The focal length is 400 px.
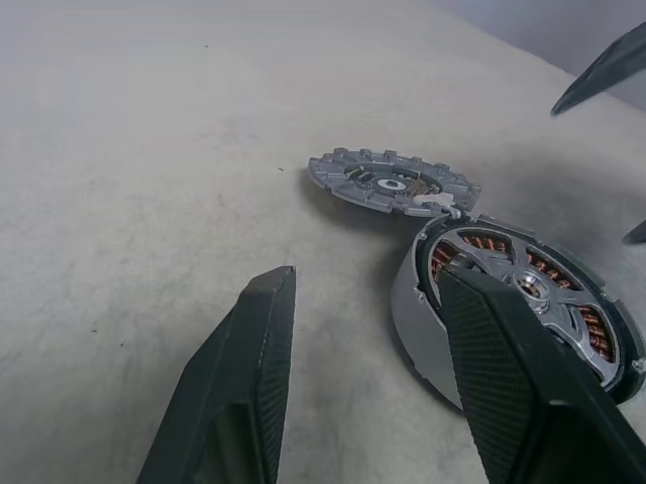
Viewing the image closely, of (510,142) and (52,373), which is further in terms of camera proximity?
(510,142)

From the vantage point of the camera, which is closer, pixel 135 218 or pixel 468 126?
pixel 135 218

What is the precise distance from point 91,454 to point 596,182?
33.4 centimetres

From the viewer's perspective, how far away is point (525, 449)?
62mm

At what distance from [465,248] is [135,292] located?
12.5 cm

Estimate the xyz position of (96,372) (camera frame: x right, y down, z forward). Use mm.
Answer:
(-65, 37, 112)

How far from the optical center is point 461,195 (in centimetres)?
19.0

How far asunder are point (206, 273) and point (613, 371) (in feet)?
0.47

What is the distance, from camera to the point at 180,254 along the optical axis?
15.1 cm

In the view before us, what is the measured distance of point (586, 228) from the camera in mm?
236

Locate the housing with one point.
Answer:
[525, 292]

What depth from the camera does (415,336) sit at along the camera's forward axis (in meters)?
0.13

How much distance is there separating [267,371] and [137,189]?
13.4 centimetres

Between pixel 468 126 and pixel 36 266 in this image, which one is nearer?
pixel 36 266

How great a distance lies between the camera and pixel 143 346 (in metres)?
0.12

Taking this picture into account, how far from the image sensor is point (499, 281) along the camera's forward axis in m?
0.09

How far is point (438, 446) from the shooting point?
0.12 metres

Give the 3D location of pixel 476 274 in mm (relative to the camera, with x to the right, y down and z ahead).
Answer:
(36, 7, 92)
